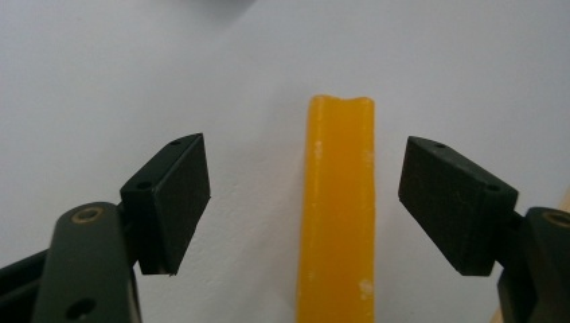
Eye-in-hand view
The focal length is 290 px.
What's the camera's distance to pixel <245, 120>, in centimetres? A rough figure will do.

roughly 20 cm

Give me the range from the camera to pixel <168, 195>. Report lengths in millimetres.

roughly 77 mm

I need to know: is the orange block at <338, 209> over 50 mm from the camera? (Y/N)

Y

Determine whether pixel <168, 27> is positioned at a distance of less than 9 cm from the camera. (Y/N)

N

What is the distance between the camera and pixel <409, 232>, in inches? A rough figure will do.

roughly 7 in

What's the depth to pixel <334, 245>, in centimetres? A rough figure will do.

roughly 11 cm

